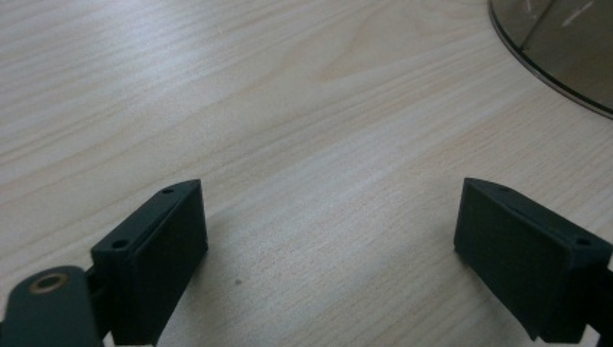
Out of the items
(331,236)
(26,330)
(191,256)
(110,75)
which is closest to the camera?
(26,330)

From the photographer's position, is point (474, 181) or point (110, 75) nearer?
point (474, 181)

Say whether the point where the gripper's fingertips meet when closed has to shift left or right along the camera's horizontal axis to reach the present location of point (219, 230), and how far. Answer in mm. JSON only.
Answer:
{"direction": "left", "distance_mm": 39}

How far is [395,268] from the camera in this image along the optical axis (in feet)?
0.32

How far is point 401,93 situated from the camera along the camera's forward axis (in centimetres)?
13.5

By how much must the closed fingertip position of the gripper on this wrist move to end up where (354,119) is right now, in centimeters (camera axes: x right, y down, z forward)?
(1.0, -3.0, 1.4)

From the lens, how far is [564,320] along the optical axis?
0.06m

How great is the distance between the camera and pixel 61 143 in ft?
0.40

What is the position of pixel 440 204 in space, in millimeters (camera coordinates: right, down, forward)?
(47, 11, 109)

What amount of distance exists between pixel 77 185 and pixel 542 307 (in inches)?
5.54

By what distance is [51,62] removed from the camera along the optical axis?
0.14 m

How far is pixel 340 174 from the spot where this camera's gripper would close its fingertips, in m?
0.008

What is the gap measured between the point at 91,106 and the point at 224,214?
0.08 m

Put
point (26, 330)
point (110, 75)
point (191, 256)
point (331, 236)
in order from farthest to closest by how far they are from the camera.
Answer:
point (110, 75), point (331, 236), point (191, 256), point (26, 330)

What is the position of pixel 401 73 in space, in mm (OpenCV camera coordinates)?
(42, -45, 140)

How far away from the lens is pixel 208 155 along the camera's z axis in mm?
118

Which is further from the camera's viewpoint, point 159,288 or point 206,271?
point 206,271

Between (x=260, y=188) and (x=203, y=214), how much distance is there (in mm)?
30

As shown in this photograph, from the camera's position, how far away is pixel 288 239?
0.338 ft

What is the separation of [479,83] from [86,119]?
0.548ft

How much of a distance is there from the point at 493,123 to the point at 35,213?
0.17 metres

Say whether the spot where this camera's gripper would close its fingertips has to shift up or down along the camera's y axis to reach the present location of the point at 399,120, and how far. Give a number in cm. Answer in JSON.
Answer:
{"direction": "up", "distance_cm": 2.9}

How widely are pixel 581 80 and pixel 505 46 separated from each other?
1.37 inches

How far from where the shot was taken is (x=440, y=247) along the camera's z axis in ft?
0.33

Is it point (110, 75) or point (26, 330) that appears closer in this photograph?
point (26, 330)

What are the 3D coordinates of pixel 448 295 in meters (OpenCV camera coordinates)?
(0.043, 0.037, 0.095)

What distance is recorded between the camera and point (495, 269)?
2.94 inches
